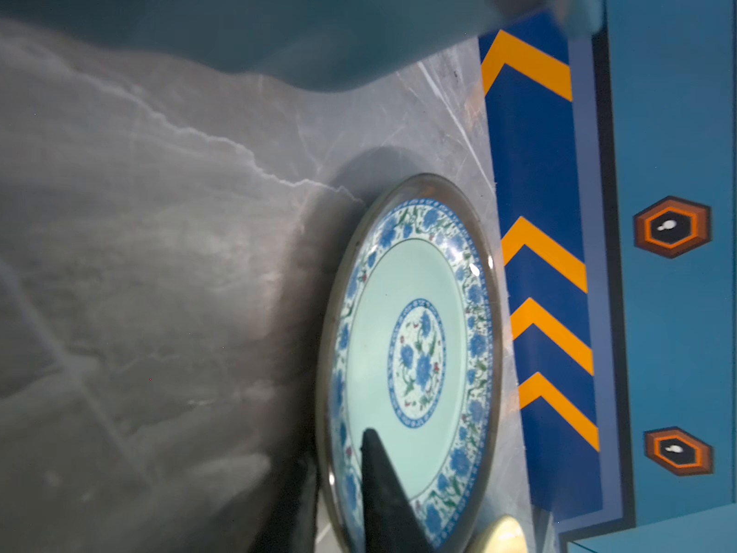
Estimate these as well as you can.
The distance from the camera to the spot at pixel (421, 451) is 14.9 centimetres.
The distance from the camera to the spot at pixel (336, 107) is 11.2 centimetres.
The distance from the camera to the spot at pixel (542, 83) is 29.6 centimetres.
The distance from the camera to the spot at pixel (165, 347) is 6.5 centimetres.
